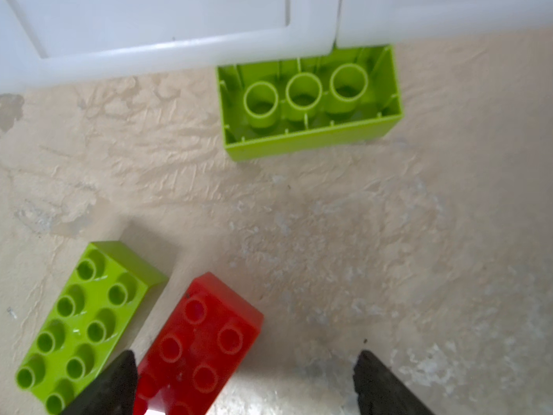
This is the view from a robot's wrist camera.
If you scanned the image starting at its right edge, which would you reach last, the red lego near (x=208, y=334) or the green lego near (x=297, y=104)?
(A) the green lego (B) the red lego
B
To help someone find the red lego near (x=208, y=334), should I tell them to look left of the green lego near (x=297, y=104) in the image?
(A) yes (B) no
A
